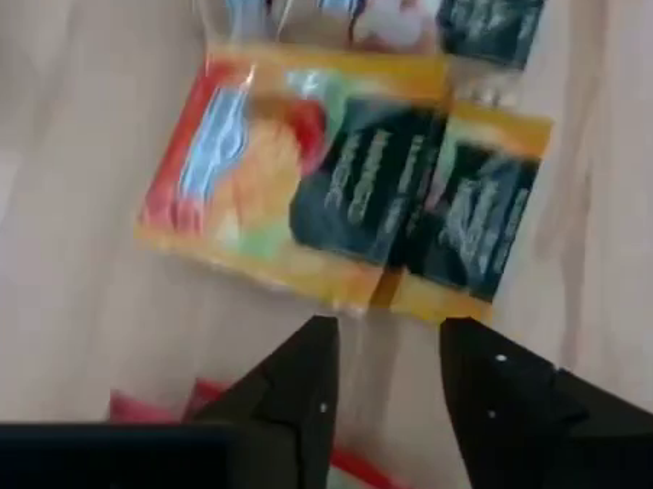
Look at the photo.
> orange sachets visible? True or false?
True
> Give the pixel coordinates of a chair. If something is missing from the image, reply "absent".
absent
> pixel (x=149, y=405) vs pixel (x=148, y=6), which is further away
Pixel (x=148, y=6)
